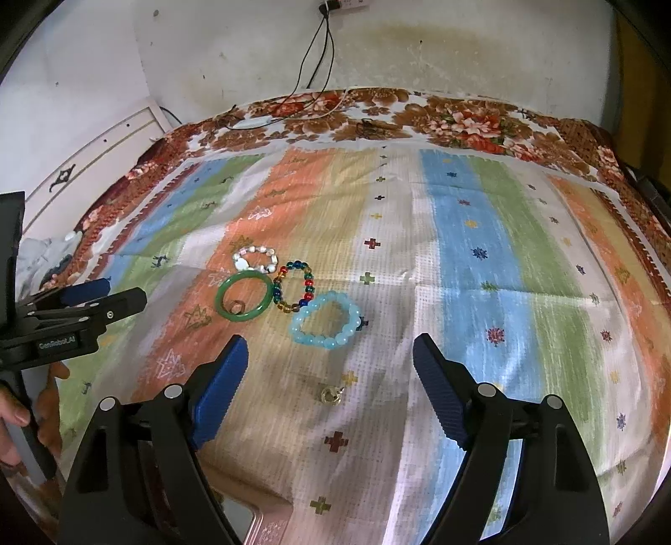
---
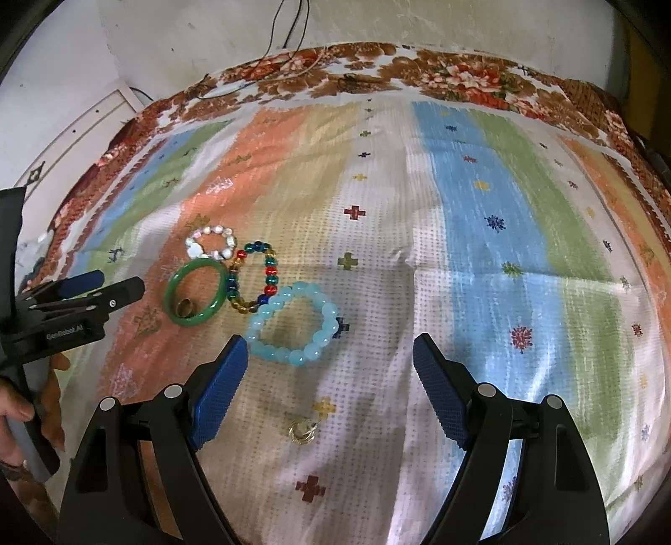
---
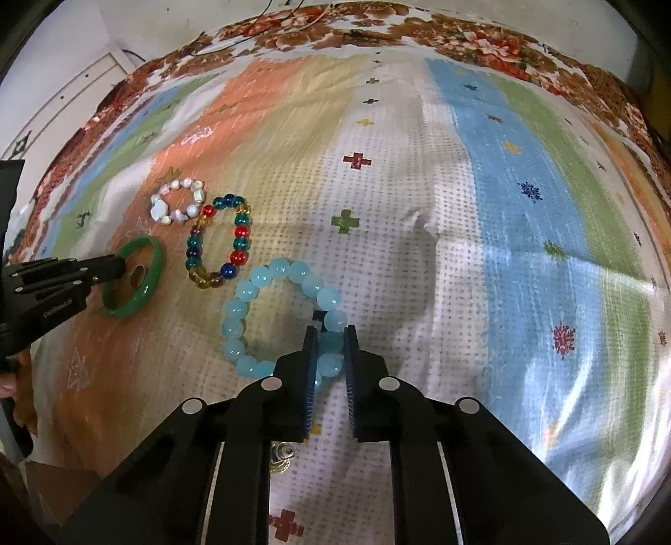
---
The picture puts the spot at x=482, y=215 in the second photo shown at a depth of 0.22 m.
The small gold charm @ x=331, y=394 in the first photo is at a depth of 0.20 m.
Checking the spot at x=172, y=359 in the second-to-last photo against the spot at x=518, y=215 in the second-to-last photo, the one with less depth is the spot at x=172, y=359 in the second-to-last photo.
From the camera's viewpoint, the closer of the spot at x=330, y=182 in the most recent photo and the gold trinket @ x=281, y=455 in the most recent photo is the gold trinket @ x=281, y=455 in the most recent photo.
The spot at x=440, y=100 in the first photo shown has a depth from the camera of 0.65 m.
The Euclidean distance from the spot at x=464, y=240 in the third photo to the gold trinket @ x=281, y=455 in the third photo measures 0.15 m.
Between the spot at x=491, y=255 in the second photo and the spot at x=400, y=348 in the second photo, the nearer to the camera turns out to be the spot at x=400, y=348 in the second photo.
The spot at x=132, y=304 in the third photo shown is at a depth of 0.14 m.
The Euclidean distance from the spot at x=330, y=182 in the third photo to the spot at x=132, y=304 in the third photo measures 0.16 m.
